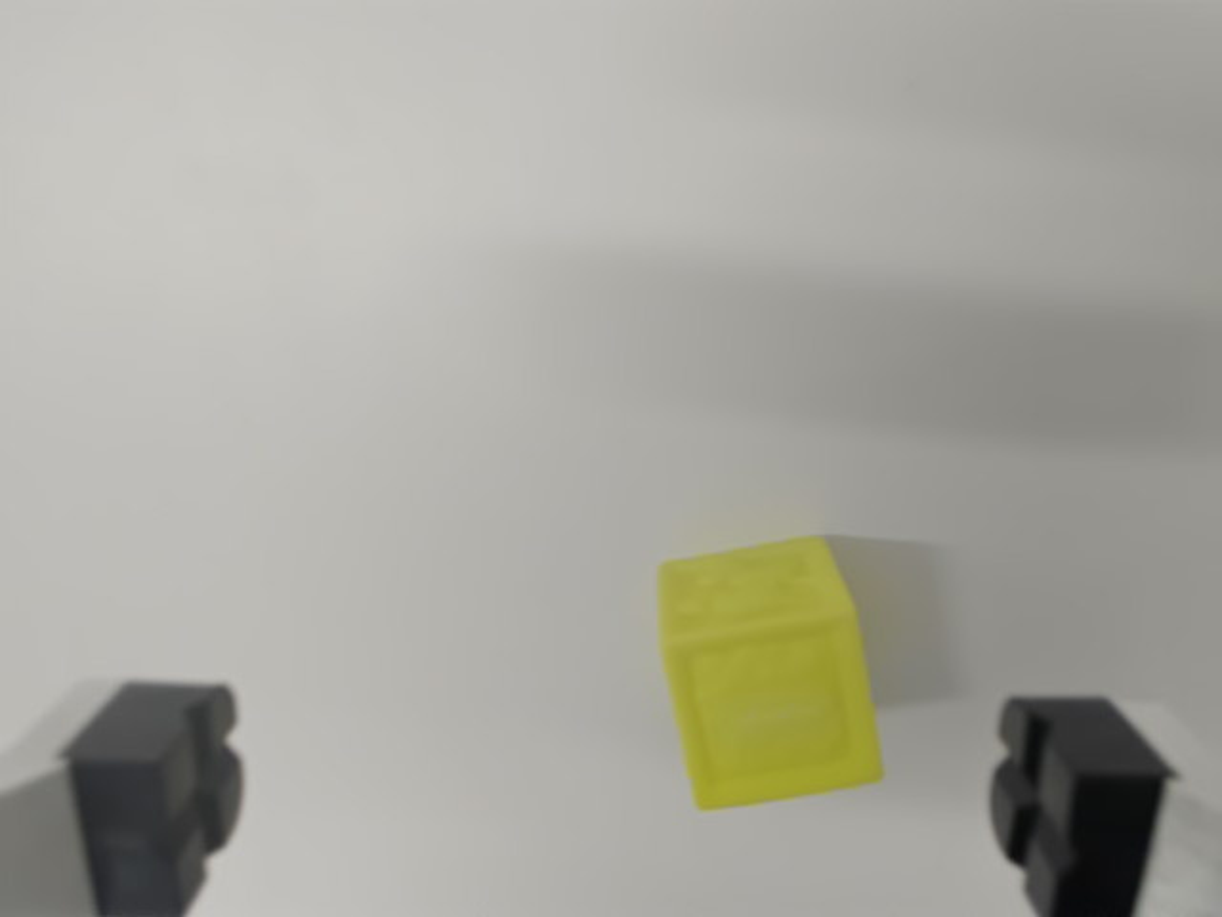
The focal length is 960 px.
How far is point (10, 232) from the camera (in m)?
0.287
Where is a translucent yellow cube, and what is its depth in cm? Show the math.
Position in the image: (770, 669)
Edge pixels: (743, 548), (790, 798)
Size in pixels = √((790 - 743)² + (798 - 548)²) = 254 px
True size ≈ 7.5 cm
Depth = focal length · true size / size in pixels = 960 · 7.5 / 254 = 28.3 cm
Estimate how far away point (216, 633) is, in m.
0.322
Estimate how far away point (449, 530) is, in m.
0.310
